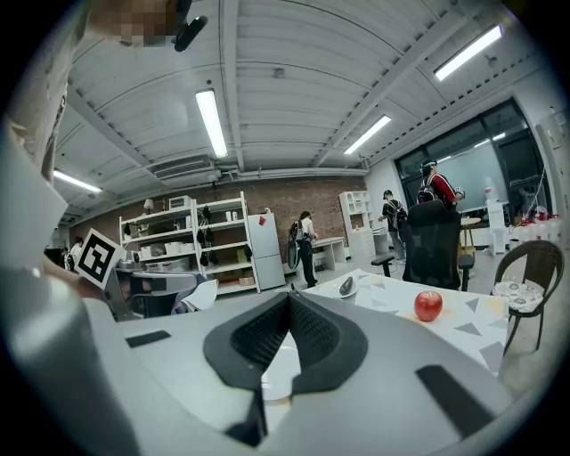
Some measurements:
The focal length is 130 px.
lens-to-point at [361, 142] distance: 7.3 ft
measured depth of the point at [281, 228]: 10.9 ft
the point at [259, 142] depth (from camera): 7.9 ft
